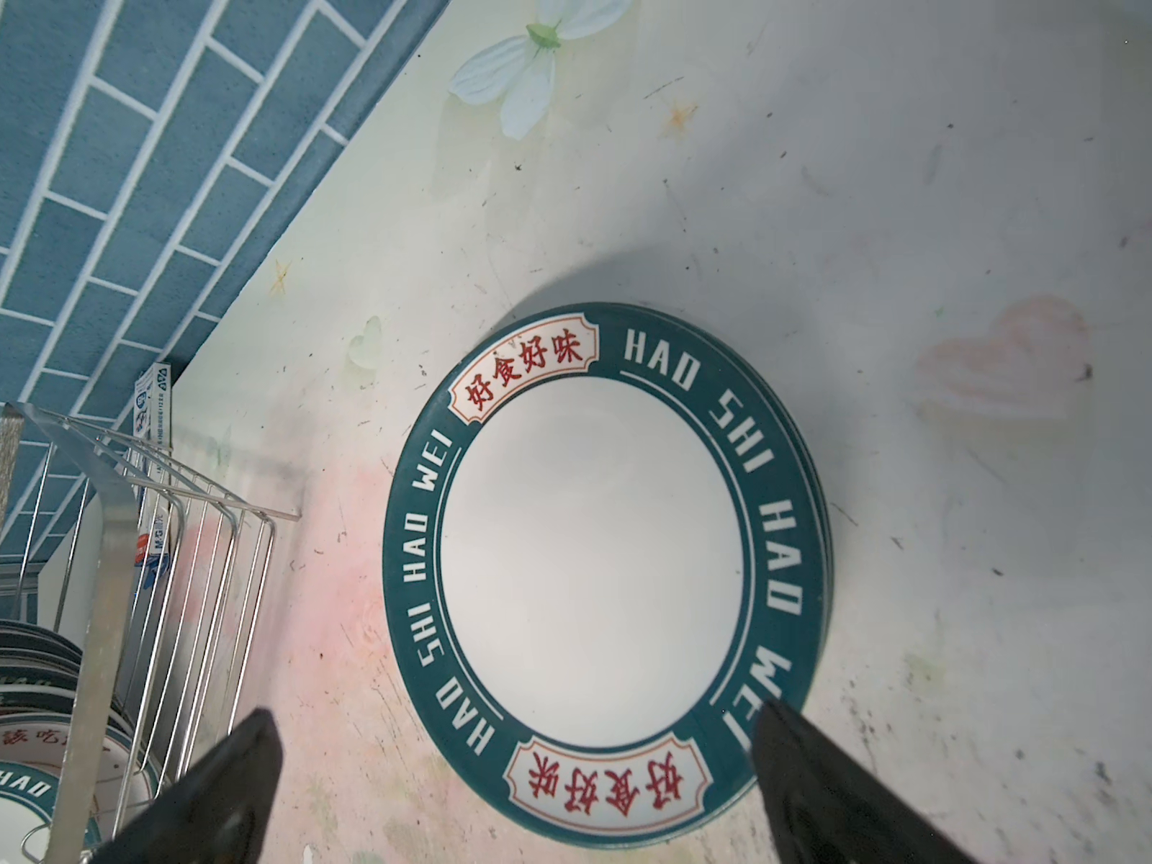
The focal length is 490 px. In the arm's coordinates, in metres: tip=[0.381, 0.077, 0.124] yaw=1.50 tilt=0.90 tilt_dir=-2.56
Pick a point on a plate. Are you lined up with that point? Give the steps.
Plate: at (608, 529)
Spot straight below the gripper: (675, 653)
Gap right in the image: about -0.027 m
Gap up in the image: about 0.041 m
Image right, in the arm's axes = (cos(yaw), sin(yaw)) = (cos(1.50), sin(1.50)) = (0.071, 0.997)
Image up, in the arm's axes = (-sin(yaw), cos(yaw)) = (-0.997, 0.071)
Move = gap right * image right + gap up * image up = -0.027 * (0.071, 0.997) + 0.041 * (-0.997, 0.071) = (-0.043, -0.024) m
Goal = tip + move = (0.381, 0.077) + (-0.043, -0.024) = (0.338, 0.053) m
Distance to move = sqrt((-0.043)^2 + (-0.024)^2) = 0.049 m
Lined up (within 0.02 m)? 0.049 >= 0.02, so no
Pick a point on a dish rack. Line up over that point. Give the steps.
Dish rack: at (185, 544)
Spot straight below the gripper: (675, 653)
Gap right in the image: about -0.431 m
Gap up in the image: about 0.044 m
Image right, in the arm's axes = (cos(yaw), sin(yaw)) = (cos(1.50), sin(1.50)) = (0.071, 0.997)
Image up, in the arm's axes = (-sin(yaw), cos(yaw)) = (-0.997, 0.071)
Move = gap right * image right + gap up * image up = -0.431 * (0.071, 0.997) + 0.044 * (-0.997, 0.071) = (-0.074, -0.427) m
Goal = tip + move = (0.381, 0.077) + (-0.074, -0.427) = (0.307, -0.350) m
Distance to move = sqrt((-0.074)^2 + (-0.427)^2) = 0.433 m
Lined up already (within 0.02 m)? 0.433 >= 0.02, so no
